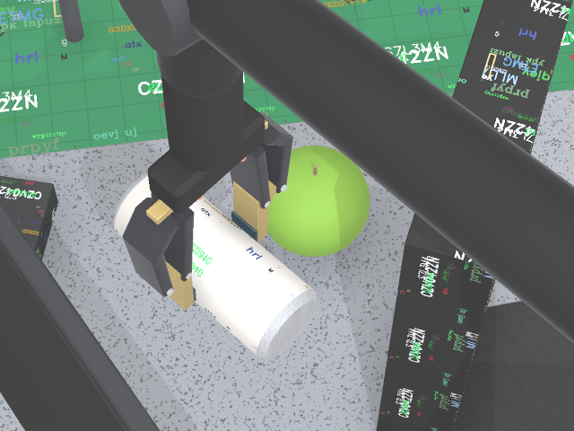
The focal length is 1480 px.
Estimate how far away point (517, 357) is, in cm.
107.5
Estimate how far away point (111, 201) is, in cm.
114.2
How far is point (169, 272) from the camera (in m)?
0.863
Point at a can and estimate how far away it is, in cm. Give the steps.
Pixel: (237, 278)
Endpoints: (209, 313), (264, 248)
Apparent size = √((264 − 209)² + (313 − 248)²) = 85 px
Real size ≈ 5.2 cm
Depth = focal length × real size ÷ apparent size = 1480 × 5.2 ÷ 85 = 90.5 cm
